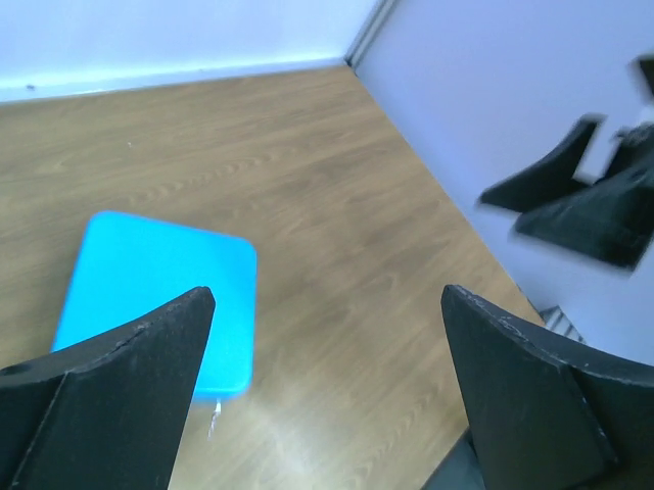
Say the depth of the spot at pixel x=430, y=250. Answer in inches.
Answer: 28.8 inches.
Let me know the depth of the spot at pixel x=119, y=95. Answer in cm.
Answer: 58.3 centimetres.
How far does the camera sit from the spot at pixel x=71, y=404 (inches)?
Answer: 2.8 inches.
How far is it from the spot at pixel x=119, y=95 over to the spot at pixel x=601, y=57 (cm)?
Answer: 74.9 centimetres.
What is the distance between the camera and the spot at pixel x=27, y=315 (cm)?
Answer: 40.4 centimetres.
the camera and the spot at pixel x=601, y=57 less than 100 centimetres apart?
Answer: Yes.
